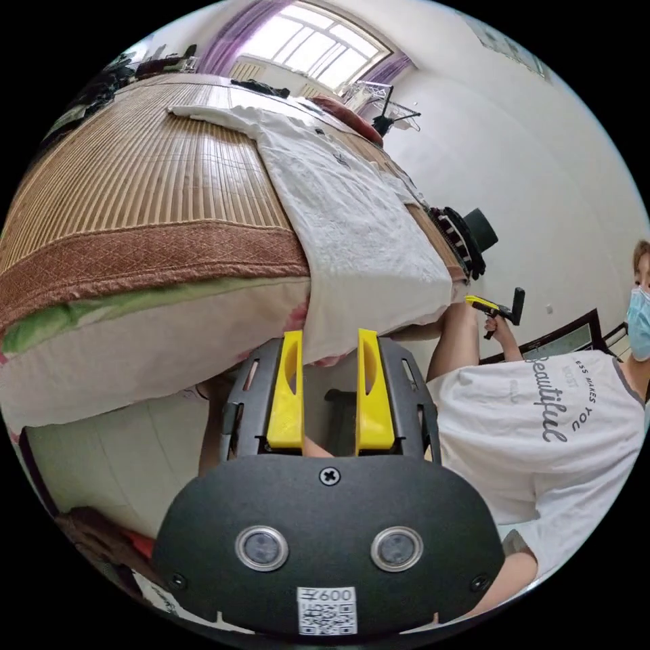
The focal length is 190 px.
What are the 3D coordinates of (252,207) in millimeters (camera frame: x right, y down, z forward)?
(-105, -174, 225)

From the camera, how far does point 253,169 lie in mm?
258

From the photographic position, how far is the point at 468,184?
6.341 ft

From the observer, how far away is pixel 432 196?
2.408m

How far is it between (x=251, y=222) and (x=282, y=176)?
0.183 m

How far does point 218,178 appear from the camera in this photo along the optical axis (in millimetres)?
202

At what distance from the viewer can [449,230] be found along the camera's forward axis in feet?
3.253

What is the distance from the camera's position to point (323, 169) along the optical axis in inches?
16.65

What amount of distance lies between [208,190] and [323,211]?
0.216 metres

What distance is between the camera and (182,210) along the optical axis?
15.6 cm

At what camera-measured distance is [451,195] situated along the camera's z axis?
7.176 ft

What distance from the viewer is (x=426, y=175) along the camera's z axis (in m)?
2.343

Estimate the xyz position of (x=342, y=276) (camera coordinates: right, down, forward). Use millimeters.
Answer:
(23, -84, 288)

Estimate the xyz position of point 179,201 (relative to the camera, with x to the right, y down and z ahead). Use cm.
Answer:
(-17.8, -15.5, 15.5)
